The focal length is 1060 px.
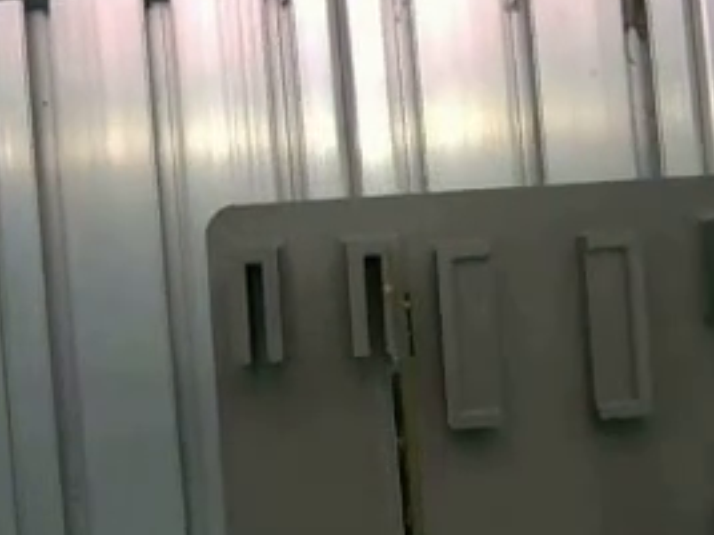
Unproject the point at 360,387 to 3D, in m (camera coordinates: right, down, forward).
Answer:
(0.001, 0.038, 0.339)

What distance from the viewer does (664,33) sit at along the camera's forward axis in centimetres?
35.2

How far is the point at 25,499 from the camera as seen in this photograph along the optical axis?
34.7cm

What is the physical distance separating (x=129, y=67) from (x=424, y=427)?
0.152m

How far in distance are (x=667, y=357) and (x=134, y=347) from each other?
174mm

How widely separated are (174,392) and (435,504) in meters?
0.092

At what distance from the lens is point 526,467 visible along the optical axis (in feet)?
1.119

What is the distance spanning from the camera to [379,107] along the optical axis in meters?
0.351

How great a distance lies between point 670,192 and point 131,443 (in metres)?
0.194

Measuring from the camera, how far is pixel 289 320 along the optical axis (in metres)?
0.340

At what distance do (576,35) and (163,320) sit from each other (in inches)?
6.57

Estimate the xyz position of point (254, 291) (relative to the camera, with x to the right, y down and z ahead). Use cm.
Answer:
(-3.2, 0.7, 32.8)

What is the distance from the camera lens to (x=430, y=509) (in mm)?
341

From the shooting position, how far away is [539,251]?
1.119ft

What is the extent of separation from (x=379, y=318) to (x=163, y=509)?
0.315 ft

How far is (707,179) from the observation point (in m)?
0.344

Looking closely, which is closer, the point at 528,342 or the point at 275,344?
the point at 275,344

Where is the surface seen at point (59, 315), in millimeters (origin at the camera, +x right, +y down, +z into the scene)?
(-98, 16, 350)

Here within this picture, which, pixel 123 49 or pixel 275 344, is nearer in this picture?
pixel 275 344

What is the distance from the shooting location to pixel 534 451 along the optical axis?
341 millimetres
